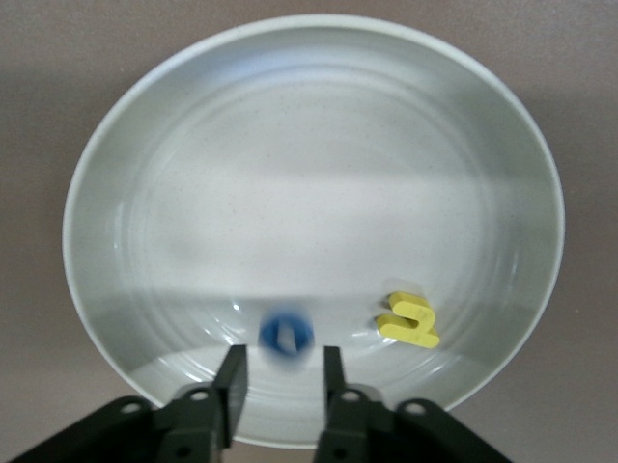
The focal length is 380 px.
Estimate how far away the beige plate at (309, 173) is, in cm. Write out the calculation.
Actual size ~ 18.8 cm
Opposite edges: (72, 296), (551, 158)
Size in the image = sqrt((551 - 72)**2 + (296 - 158)**2) = 498 px
Distance from the camera = focal length * actual size / size in the image = 380 * 18.8 / 498 = 14.3 cm
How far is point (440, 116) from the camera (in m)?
0.139
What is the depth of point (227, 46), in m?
0.114
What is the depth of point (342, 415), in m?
0.108
